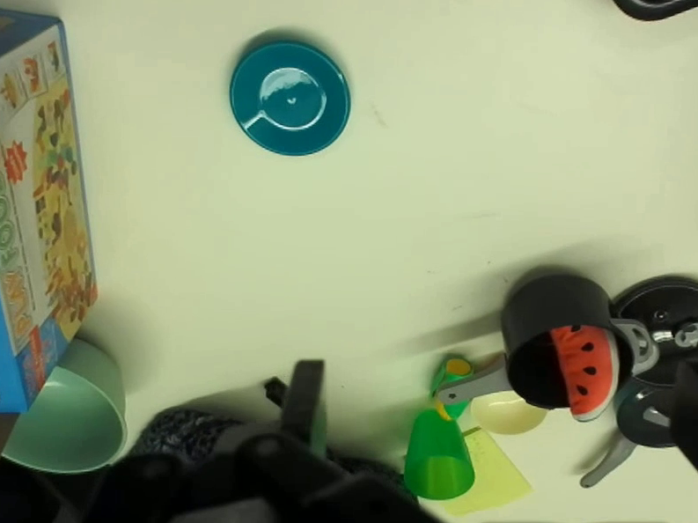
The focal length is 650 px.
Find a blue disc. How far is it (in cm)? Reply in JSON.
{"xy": [288, 95], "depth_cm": 52.5}
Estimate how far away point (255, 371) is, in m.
0.72
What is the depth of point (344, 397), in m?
0.74
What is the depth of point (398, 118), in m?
0.54
